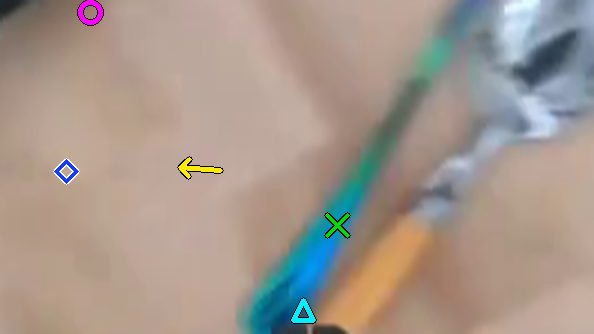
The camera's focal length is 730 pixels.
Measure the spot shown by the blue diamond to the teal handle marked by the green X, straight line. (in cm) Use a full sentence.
The direct distance between the spot shown by the blue diamond and the teal handle marked by the green X works out to 9.9 cm.
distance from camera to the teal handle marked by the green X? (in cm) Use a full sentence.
The range from the camera to the teal handle marked by the green X is 24.4 cm.
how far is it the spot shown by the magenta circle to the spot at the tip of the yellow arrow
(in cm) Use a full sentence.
The actual distance between the spot shown by the magenta circle and the spot at the tip of the yellow arrow is close to 6.3 cm.
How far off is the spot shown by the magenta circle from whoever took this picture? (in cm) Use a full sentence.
The distance between the camera and the spot shown by the magenta circle comes out to 25.6 cm.
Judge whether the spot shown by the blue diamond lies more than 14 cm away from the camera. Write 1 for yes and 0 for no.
1
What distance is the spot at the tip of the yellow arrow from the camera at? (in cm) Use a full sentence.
The distance between the camera and the spot at the tip of the yellow arrow comes out to 25.2 cm.
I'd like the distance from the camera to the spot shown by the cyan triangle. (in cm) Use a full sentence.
From the look of it, the spot shown by the cyan triangle is 24.5 cm from the camera.
